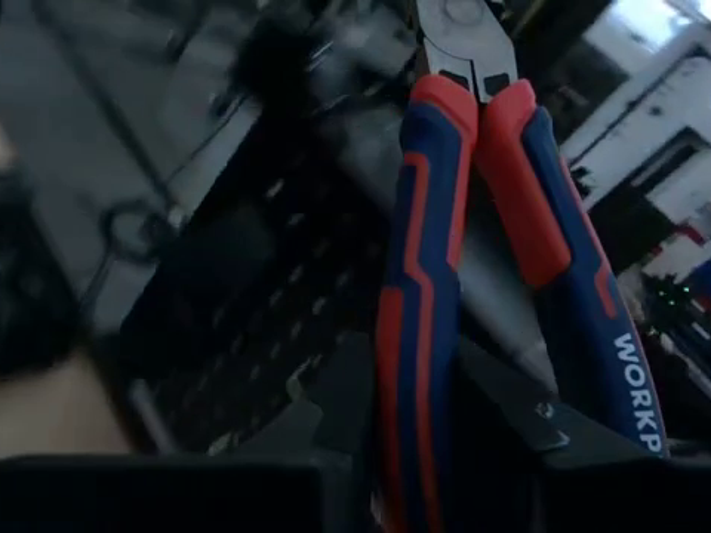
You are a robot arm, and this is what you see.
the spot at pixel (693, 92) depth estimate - 138.2 in
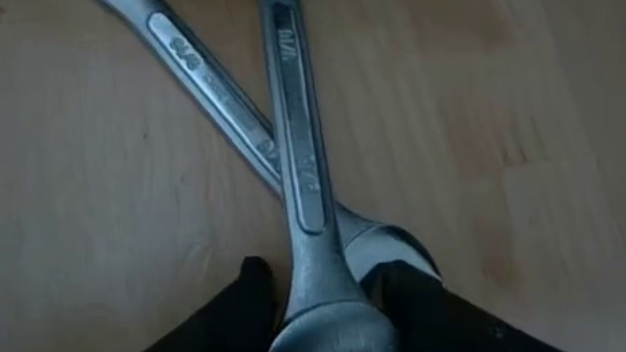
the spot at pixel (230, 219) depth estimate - 4.1 in
